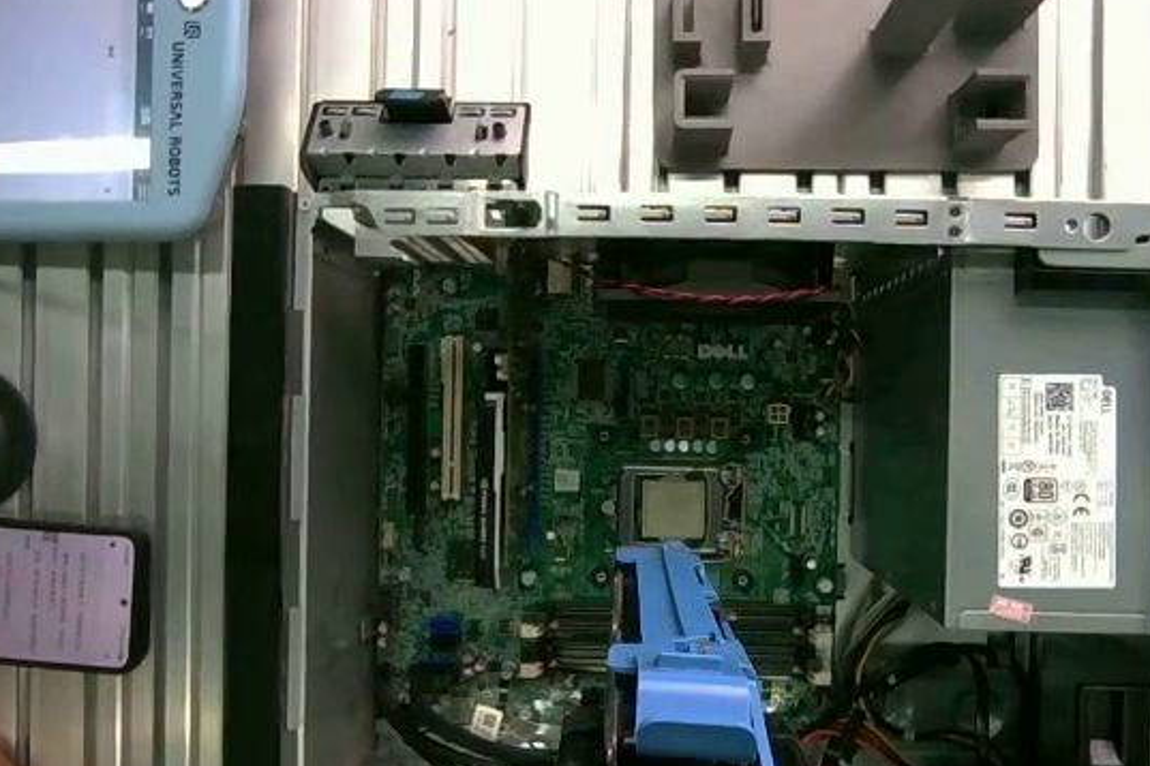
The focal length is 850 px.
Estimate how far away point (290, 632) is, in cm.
30.2
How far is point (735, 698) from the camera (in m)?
0.118
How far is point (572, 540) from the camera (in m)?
0.449
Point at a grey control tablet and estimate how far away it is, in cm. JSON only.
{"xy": [82, 58], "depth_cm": 43.7}
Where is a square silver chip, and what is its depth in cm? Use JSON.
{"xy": [671, 506], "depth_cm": 44.4}
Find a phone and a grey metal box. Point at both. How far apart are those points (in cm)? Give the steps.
Phone: pixel (39, 598), depth: about 46.2 cm
Grey metal box: pixel (1056, 465), depth: about 30.5 cm
Offset across the image: about 48.7 cm
Depth offset = 46.2 - 30.5 = 15.7 cm
Total distance = sqrt(offset across the image^2 + depth offset^2) = sqrt(48.7^2 + 15.7^2) = 51.2 cm
